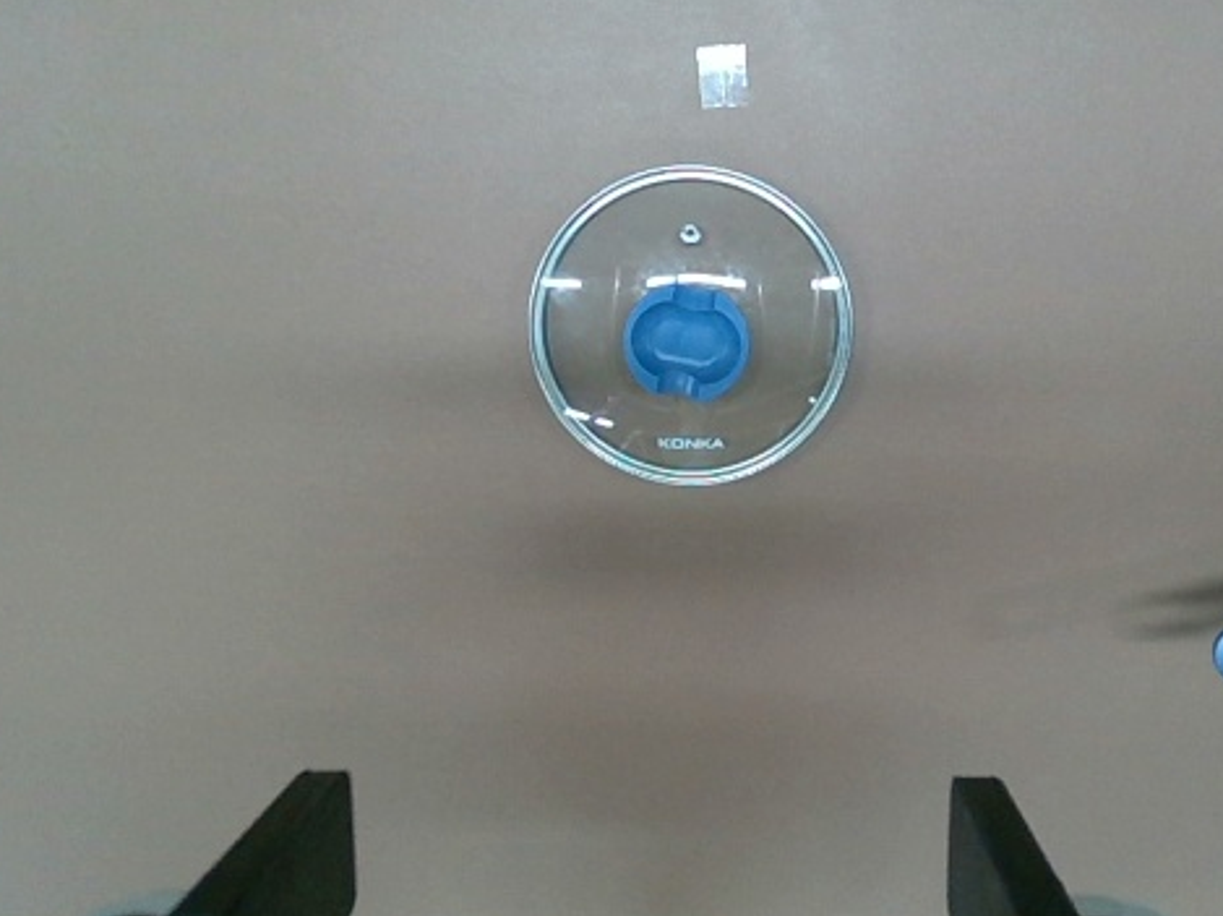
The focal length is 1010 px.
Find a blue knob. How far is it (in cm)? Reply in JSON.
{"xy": [687, 330], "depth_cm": 48.6}
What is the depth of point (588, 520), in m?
0.559
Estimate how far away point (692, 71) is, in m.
0.505
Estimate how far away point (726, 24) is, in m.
0.500
